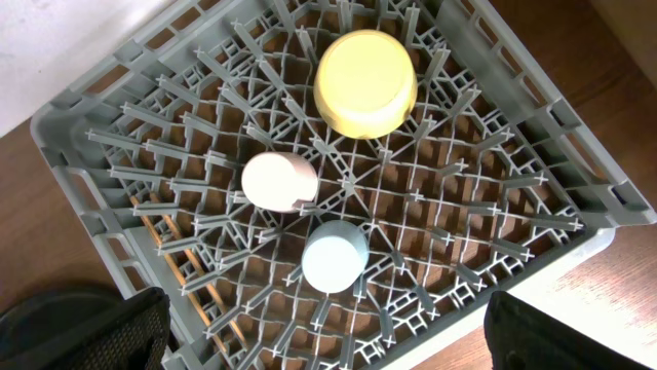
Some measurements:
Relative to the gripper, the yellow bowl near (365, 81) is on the right.
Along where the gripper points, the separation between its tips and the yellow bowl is 29cm.
